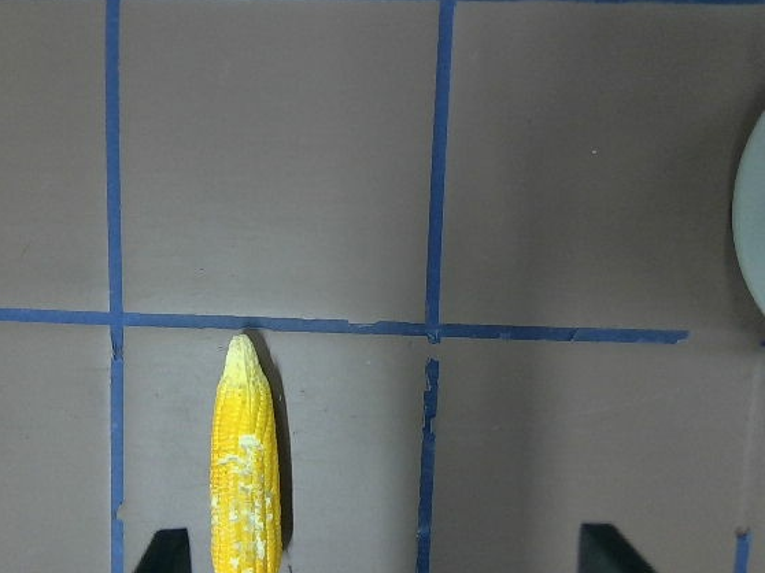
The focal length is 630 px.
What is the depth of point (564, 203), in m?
0.456
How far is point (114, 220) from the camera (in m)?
0.475
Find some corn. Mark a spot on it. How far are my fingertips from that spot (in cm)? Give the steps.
Where the fingertips would meet: pixel (379, 540), depth ≈ 16.0 cm
Corn: pixel (246, 485), depth ≈ 45.5 cm
Forward = object depth - fingertip depth = 45.5 - 16.0 = 29.5 cm
Right of the fingertips ≈ -7.4 cm
Down from the fingertips ≈ 6.8 cm
Total distance = √(forward² + right² + down²) = √(29.5² + (-7.4)² + 6.8²) = 31.2 cm
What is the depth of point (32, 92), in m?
0.467
